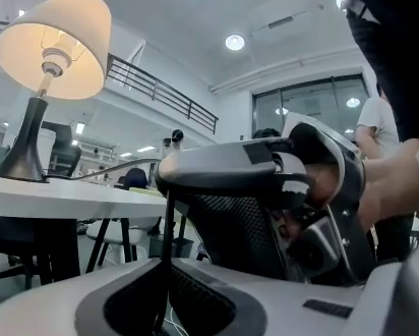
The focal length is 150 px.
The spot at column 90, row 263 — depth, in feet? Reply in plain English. About 1.9 feet.
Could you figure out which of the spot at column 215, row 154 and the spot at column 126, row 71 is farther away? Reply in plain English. The spot at column 126, row 71 is more distant.
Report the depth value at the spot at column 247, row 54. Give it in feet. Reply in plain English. Depth: 14.5 feet.
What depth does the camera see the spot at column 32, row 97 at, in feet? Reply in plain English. Close to 0.4 feet.
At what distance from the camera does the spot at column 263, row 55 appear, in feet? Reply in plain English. 13.7 feet from the camera.
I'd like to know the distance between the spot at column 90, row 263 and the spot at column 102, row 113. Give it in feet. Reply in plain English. About 11.5 feet.
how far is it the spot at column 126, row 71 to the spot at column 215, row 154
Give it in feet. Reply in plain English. Approximately 13.7 feet.
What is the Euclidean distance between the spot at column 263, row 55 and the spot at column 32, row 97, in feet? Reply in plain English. roughly 18.0 feet
